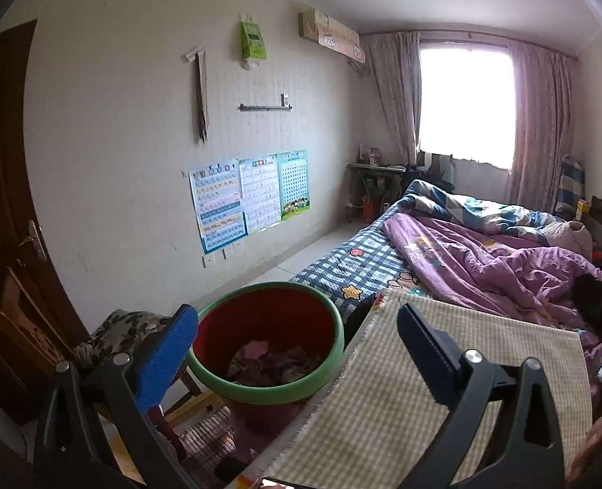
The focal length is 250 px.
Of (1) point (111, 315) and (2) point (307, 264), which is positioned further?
(2) point (307, 264)

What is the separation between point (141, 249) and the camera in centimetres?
121.8

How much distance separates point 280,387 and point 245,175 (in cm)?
163.3

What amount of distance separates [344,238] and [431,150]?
148.6 cm

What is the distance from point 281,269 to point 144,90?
1731 mm

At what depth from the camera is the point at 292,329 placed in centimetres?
45.7

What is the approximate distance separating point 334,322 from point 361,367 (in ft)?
0.280

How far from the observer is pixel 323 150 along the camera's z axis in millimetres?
2346

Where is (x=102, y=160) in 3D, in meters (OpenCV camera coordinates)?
(-1.024, -0.423, 0.906)

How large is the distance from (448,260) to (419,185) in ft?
2.971

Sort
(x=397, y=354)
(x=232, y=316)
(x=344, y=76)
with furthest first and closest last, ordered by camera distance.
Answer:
(x=344, y=76) → (x=232, y=316) → (x=397, y=354)

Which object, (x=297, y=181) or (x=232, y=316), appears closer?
(x=232, y=316)

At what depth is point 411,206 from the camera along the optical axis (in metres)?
1.676

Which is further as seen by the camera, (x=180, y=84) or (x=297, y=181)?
(x=297, y=181)

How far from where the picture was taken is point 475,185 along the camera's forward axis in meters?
2.240

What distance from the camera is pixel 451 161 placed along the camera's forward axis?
2.289 meters

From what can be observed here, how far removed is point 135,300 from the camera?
4.057ft

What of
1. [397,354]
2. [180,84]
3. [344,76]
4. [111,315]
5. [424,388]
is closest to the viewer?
[424,388]

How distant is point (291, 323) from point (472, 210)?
1590 millimetres

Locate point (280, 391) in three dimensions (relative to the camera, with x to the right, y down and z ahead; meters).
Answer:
(-0.024, 0.176, 0.254)

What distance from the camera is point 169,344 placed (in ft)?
0.261

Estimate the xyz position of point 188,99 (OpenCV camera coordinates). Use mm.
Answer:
(-678, -864, 1178)

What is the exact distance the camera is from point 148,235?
123.4 centimetres
